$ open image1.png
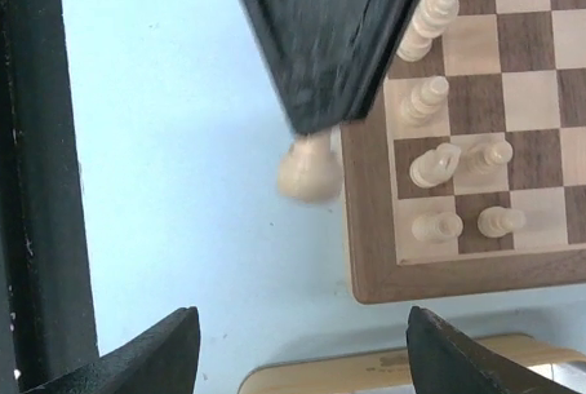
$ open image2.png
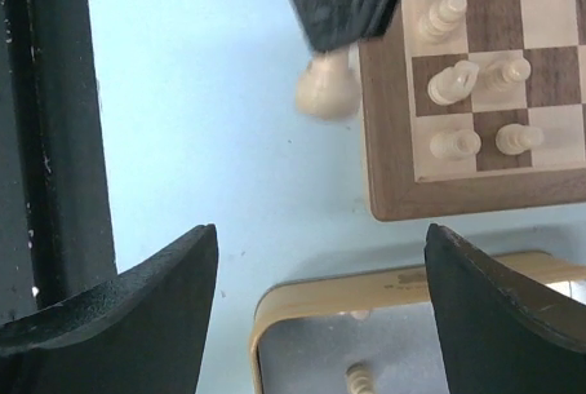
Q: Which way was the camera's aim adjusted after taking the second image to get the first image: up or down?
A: up
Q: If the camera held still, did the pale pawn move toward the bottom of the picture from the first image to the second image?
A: no
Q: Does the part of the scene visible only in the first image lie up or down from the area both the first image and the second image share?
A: up
